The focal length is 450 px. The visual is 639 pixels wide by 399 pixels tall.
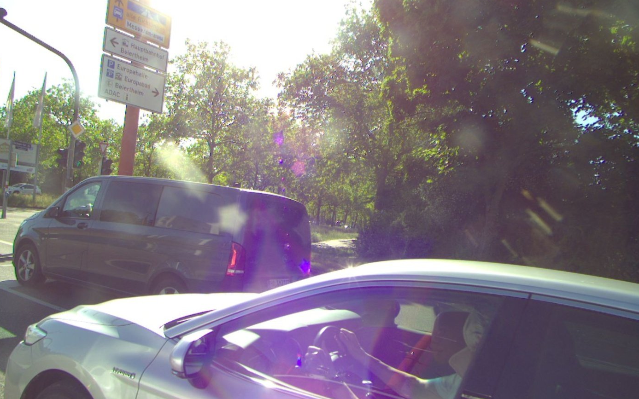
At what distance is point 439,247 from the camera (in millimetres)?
16139

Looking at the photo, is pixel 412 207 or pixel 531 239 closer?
pixel 531 239

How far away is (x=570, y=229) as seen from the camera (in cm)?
1360

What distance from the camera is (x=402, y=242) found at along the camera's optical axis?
16351 millimetres

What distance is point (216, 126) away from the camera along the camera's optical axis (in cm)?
3842

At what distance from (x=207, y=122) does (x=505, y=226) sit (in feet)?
78.6

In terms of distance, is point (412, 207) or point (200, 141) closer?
point (412, 207)

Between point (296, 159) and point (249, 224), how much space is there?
98.7 ft

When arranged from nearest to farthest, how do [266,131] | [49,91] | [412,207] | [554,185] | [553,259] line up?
[553,259] → [554,185] → [412,207] → [266,131] → [49,91]

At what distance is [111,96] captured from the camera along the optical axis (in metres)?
12.4

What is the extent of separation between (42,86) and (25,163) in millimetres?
5912

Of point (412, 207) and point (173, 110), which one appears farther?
point (173, 110)

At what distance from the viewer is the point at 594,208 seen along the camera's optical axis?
48.6 feet

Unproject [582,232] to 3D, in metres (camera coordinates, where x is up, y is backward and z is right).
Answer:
(-0.90, -13.29, 7.29)

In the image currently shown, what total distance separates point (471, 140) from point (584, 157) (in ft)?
15.9

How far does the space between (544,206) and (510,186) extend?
171 cm

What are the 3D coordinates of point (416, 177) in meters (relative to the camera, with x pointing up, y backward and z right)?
(0.70, -16.07, 3.31)

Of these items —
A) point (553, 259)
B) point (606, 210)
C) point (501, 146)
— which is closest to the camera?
point (501, 146)

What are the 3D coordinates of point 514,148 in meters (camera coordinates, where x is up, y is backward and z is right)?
(1.26, -12.43, 5.08)

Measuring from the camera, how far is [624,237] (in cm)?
1418

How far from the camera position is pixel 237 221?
5.13 metres

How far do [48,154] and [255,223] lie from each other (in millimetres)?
41080

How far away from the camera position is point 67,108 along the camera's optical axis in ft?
123
